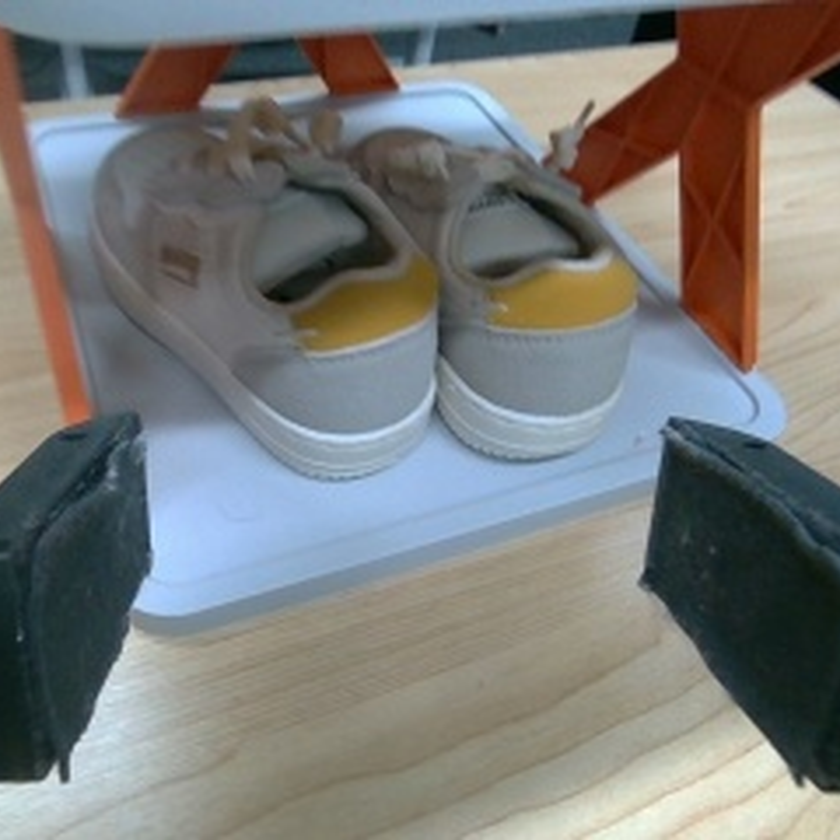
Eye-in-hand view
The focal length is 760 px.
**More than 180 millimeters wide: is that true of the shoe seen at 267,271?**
nope

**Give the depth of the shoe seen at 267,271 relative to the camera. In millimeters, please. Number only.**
219

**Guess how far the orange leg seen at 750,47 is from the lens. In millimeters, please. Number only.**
252

